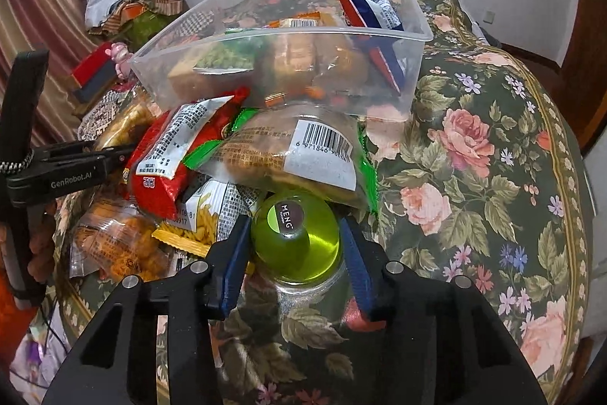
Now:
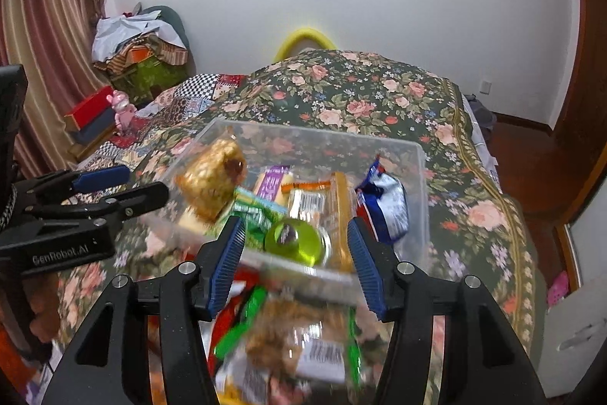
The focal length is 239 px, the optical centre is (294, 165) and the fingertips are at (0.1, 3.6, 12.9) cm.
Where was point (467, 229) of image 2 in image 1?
[474, 64]
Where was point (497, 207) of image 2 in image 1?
[502, 55]
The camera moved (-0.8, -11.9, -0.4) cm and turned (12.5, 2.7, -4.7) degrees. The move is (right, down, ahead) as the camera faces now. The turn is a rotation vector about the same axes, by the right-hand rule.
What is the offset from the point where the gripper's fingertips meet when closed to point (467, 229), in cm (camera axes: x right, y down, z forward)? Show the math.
Match in image 1: (474, 64)
Lens distortion: too large to triangulate
Depth by eye ≈ 20.6 cm
Right of the camera ≈ 19.2 cm
Down from the camera ≈ 7.1 cm
Offset = (right, down, depth) - fingertips = (19.2, 7.1, 20.6) - (0.1, 3.6, 12.9) = (19.1, 3.5, 7.7) cm
Would closing now pinch that exact spot? no
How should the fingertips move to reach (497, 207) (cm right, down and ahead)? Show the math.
Match in image 1: (502, 55)
Lens distortion: too large to triangulate
Depth by eye ≈ 21.1 cm
Right of the camera ≈ 25.1 cm
Down from the camera ≈ 5.2 cm
Offset = (right, down, depth) - fingertips = (25.1, 5.2, 21.1) - (0.1, 3.6, 12.9) = (25.0, 1.6, 8.2) cm
Would closing now pinch that exact spot? no
